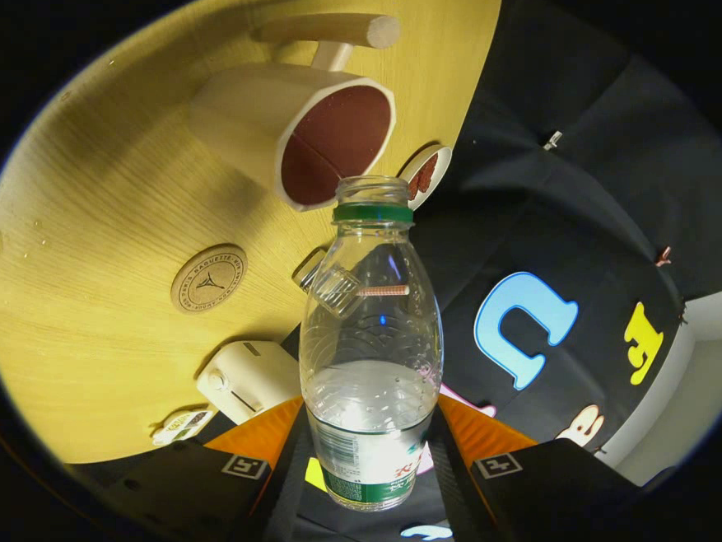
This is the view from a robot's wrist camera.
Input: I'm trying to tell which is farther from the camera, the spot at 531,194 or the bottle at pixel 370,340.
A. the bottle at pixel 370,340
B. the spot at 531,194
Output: B
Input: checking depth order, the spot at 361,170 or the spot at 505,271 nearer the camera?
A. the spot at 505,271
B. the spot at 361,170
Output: B
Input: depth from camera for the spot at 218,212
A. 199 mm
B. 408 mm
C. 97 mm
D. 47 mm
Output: A
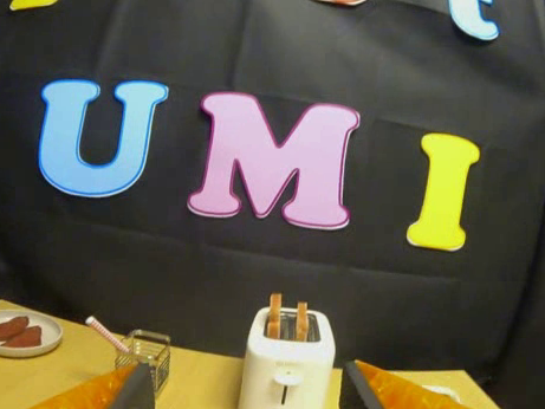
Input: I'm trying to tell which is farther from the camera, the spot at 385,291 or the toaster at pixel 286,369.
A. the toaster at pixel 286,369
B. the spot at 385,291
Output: B
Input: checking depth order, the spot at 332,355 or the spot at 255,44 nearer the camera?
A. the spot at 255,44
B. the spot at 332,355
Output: B
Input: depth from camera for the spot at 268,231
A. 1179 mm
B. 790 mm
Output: B
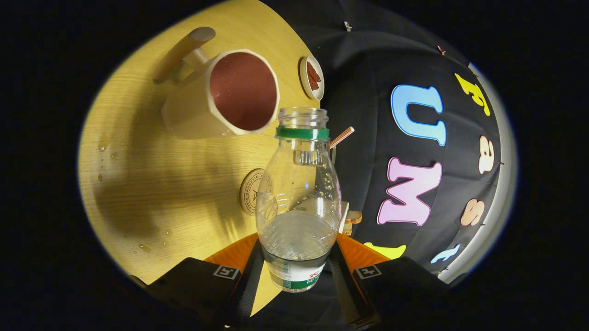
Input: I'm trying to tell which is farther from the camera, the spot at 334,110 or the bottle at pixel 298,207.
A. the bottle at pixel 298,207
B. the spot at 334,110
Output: B
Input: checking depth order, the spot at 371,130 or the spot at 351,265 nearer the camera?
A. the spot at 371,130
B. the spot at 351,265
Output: B
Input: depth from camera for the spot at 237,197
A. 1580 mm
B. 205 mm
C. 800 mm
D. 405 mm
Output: B
